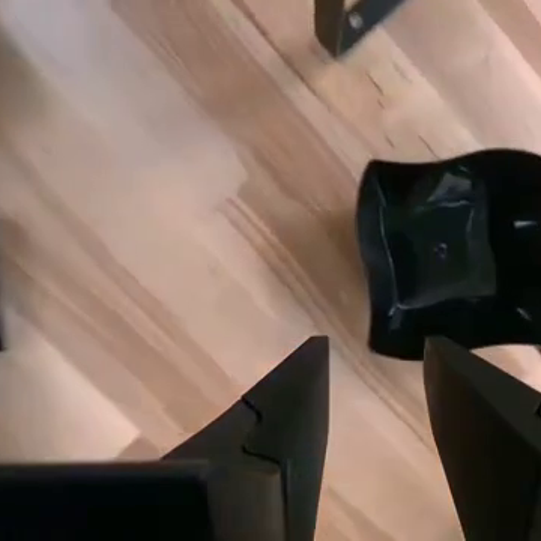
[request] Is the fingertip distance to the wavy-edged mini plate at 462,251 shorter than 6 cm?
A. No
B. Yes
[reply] A
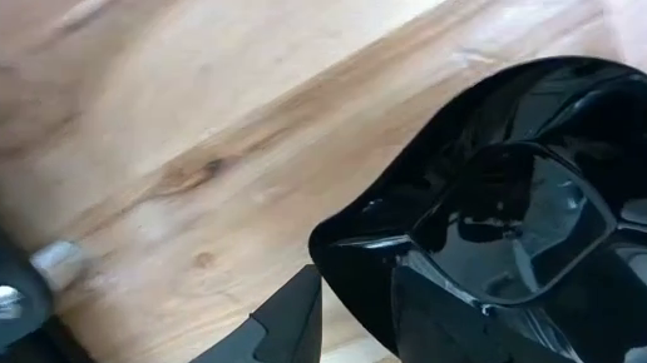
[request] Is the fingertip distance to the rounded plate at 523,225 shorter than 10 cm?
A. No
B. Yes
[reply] B
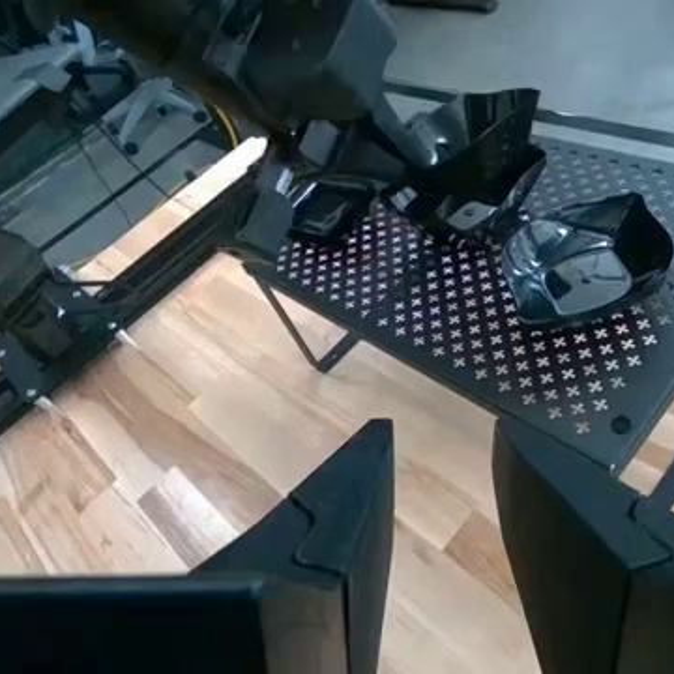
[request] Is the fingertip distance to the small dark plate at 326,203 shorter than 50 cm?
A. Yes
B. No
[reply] A
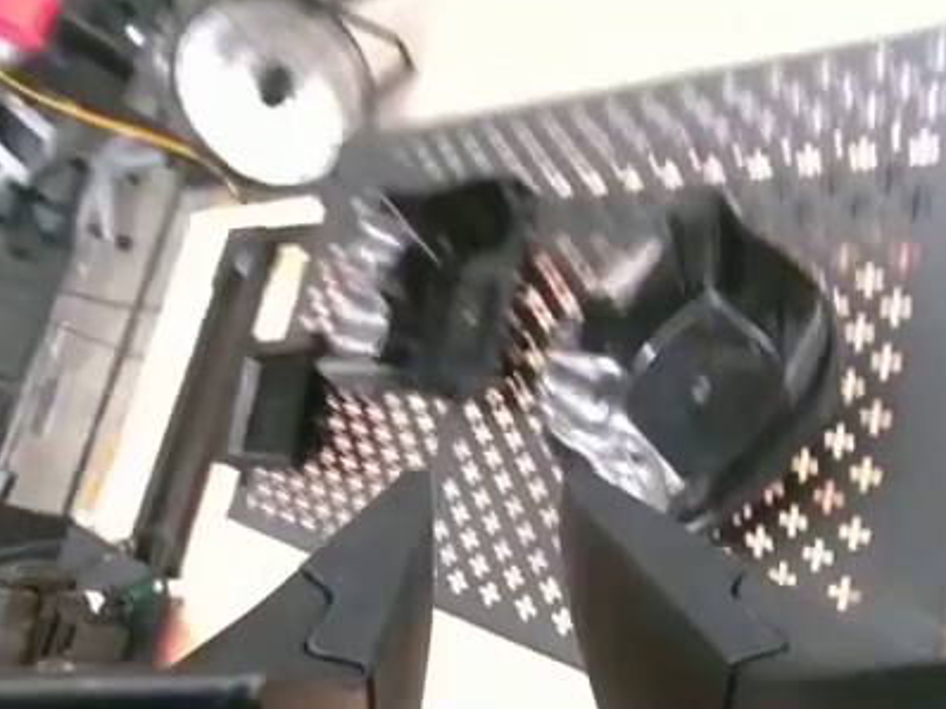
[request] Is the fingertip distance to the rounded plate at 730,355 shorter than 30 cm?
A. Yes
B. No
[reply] A
